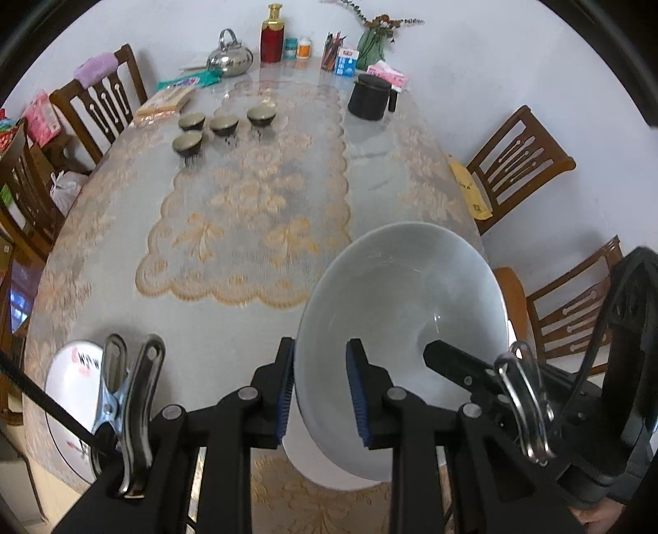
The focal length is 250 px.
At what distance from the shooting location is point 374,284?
5.56 inches

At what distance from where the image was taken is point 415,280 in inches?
5.71

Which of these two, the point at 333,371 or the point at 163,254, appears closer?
the point at 333,371

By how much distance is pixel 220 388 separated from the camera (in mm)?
248

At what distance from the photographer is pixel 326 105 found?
0.522 metres

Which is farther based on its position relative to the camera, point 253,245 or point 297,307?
point 253,245

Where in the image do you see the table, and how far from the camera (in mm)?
(391, 173), 435 mm

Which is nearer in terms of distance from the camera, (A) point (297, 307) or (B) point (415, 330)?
(B) point (415, 330)

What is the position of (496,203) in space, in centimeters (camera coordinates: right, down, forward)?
(78.0, -33.9, 86.6)

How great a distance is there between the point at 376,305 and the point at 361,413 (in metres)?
0.077

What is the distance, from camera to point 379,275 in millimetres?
140

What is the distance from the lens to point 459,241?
0.406ft

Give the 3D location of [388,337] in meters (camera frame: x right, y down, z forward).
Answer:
(0.043, 0.035, 0.149)

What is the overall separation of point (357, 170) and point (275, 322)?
307mm

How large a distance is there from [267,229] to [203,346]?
17.9cm

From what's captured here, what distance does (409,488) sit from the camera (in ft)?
0.135

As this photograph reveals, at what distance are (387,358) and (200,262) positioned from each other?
265 mm

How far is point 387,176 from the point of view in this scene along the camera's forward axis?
0.430 metres
